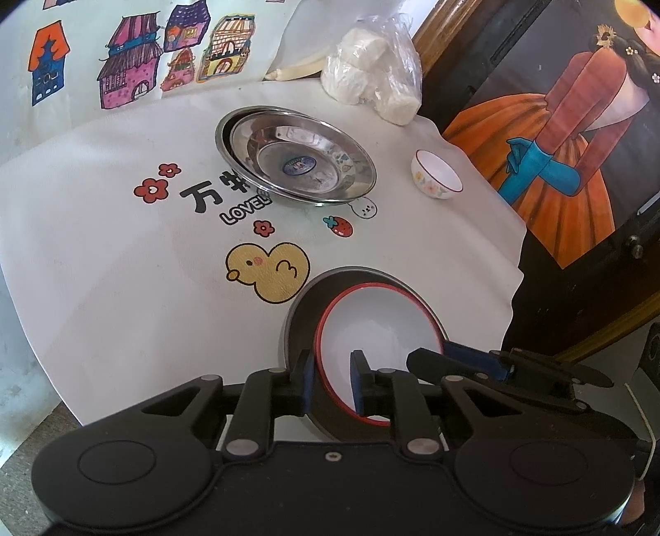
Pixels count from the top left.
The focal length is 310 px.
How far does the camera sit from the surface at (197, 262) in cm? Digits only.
21.3
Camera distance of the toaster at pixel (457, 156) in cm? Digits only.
No toaster in this image.
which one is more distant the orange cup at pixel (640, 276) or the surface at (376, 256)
No orange cup visible.
